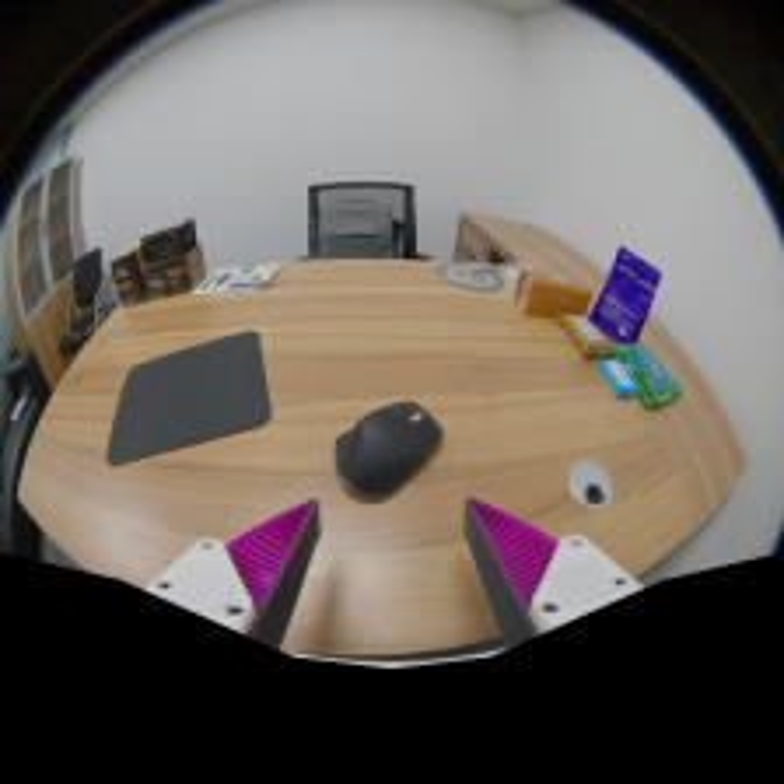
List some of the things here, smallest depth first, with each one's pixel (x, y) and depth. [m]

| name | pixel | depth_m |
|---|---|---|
| black computer mouse | [376, 456] | 0.263 |
| black mouse pad | [211, 390] | 0.357 |
| blue packet | [621, 383] | 0.387 |
| blue packet | [621, 309] | 0.487 |
| orange cardboard box | [537, 295] | 0.520 |
| brown and black box | [180, 274] | 0.539 |
| black office chair | [362, 218] | 0.970 |

